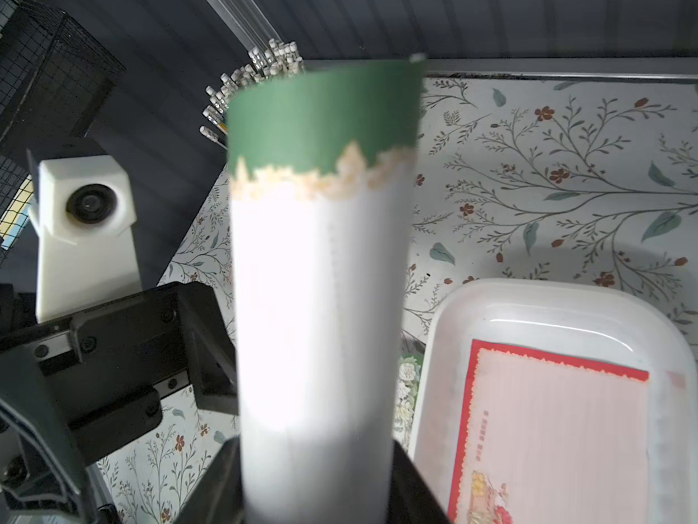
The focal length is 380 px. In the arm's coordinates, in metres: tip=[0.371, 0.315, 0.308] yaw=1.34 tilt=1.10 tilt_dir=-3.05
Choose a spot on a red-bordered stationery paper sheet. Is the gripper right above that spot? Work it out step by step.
Red-bordered stationery paper sheet: at (550, 485)
Spot straight below the gripper: (504, 484)
Error right in the image ~ 0.033 m
Error up in the image ~ 0.000 m
Image right, in the arm's axes = (cos(yaw), sin(yaw)) = (cos(1.34), sin(1.34)) = (0.229, 0.973)
Image up, in the arm's axes = (-sin(yaw), cos(yaw)) = (-0.973, 0.229)
Move = error right * image right + error up * image up = 0.033 * (0.229, 0.973) + 0.000 * (-0.973, 0.229) = (0.008, 0.032) m
New position = tip + move = (0.371, 0.315) + (0.008, 0.032) = (0.379, 0.347) m
Length of the move = sqrt(0.008**2 + 0.032**2) = 0.033 m
Lined up (within 0.02 m)? 0.033 >= 0.02, so no
